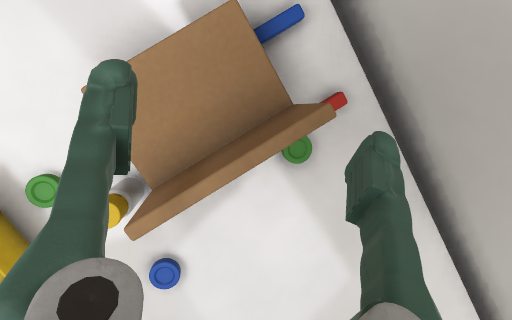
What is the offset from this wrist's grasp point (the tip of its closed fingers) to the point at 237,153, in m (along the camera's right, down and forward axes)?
(-0.010, 0.012, 0.047)

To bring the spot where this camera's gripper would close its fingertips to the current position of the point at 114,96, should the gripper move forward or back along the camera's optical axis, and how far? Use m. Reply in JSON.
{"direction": "back", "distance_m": 0.034}

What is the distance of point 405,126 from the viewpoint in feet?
1.061

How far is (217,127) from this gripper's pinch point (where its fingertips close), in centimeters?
11.1

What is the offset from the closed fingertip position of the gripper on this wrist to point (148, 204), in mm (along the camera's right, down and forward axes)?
(-68, 45, 55)

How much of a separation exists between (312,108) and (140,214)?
0.401ft

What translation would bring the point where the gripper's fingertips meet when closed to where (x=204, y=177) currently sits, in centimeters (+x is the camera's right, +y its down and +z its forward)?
(-2.8, 2.7, 3.5)

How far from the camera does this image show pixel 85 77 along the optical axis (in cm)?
26.2

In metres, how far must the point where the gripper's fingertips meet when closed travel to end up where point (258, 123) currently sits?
0.112

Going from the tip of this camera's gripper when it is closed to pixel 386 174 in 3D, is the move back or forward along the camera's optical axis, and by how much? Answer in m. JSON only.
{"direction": "back", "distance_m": 0.020}

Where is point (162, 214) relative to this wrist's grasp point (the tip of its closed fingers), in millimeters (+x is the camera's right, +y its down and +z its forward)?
(-52, 47, 32)

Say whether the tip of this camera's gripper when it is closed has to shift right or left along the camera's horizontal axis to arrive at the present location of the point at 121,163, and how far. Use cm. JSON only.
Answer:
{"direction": "left", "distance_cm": 4.4}

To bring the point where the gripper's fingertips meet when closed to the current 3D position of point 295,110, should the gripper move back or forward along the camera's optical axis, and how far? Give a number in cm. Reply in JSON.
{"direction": "forward", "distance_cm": 7.5}

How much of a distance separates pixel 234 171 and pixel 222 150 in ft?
0.203

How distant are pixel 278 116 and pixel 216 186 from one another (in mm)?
87

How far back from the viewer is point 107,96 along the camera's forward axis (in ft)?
0.329

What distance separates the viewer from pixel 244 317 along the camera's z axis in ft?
1.072

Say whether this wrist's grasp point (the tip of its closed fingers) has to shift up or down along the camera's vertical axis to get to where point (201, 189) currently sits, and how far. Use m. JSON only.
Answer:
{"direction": "down", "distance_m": 0.033}

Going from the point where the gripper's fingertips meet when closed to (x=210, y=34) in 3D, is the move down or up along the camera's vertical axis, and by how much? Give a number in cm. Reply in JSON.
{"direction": "up", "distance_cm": 8.1}

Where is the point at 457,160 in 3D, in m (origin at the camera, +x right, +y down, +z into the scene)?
(0.190, 0.000, 0.276)
